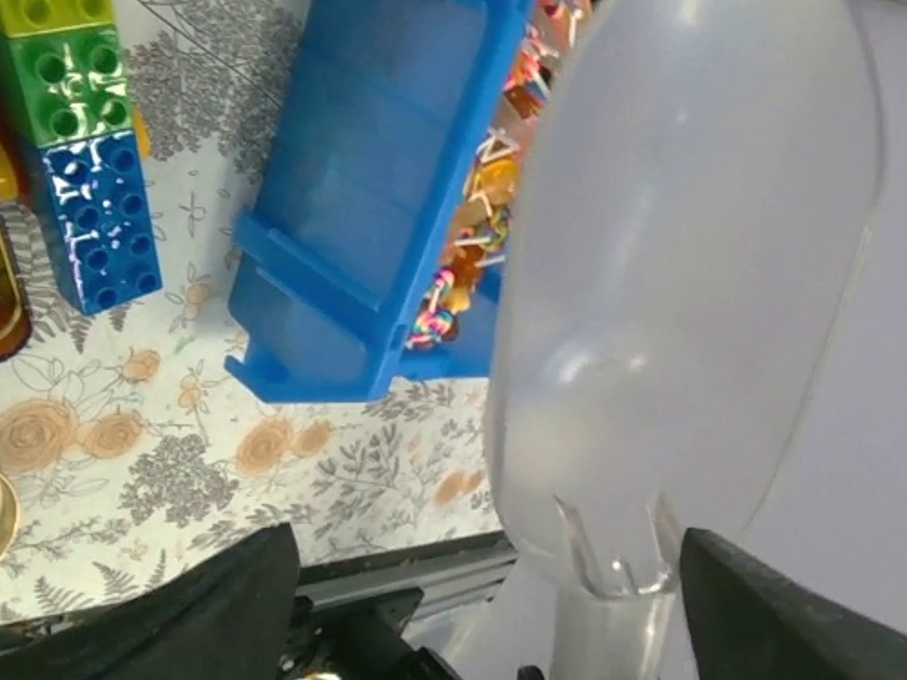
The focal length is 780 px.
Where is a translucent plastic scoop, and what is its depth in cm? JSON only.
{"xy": [699, 189], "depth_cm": 11.7}
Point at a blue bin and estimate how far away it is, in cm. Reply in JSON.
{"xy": [405, 55], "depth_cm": 30.7}
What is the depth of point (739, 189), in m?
0.117
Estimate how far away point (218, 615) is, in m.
0.103
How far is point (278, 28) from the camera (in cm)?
33.0
